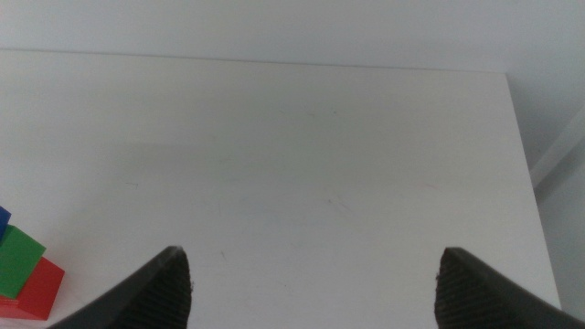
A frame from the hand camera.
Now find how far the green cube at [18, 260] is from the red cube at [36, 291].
That's roughly 47mm.
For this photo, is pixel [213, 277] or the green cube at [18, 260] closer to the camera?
Closer: the green cube at [18, 260]
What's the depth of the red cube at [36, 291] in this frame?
The camera is 384mm from the red cube at [36, 291].
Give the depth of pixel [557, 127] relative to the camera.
657mm or so.
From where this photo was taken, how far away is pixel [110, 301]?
It's roughly 86mm from the lens.
